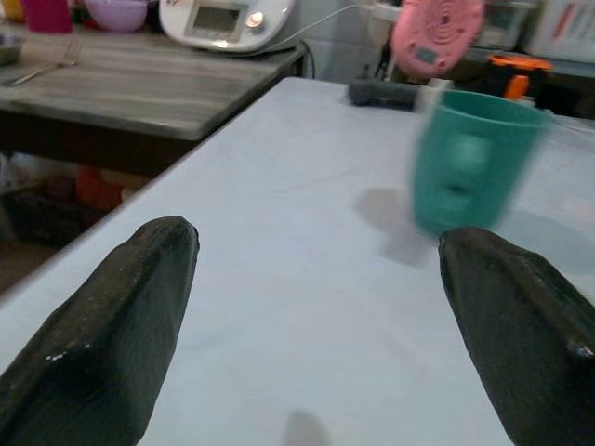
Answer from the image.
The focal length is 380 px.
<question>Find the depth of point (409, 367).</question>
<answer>I'd say 18.3 cm.</answer>
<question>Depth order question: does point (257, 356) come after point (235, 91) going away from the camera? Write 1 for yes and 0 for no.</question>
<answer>0</answer>
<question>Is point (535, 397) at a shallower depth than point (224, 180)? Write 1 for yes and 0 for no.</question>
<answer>1</answer>
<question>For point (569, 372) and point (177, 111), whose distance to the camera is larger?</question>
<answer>That would be point (177, 111).</answer>
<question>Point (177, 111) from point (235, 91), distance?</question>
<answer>About 12.9 cm.</answer>
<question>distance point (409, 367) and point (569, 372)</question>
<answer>About 13.6 cm apart.</answer>
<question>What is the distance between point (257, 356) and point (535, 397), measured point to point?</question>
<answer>About 13.4 cm.</answer>
